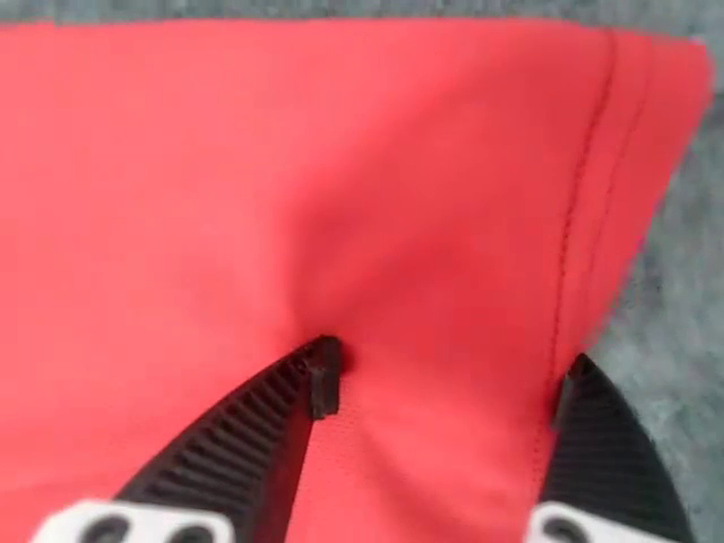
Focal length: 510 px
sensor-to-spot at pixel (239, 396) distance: 10.5 cm.
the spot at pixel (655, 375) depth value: 12.4 cm.
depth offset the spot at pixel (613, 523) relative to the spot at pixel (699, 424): -5.2 cm.
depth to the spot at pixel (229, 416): 9.9 cm.
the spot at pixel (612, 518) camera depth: 7.6 cm.
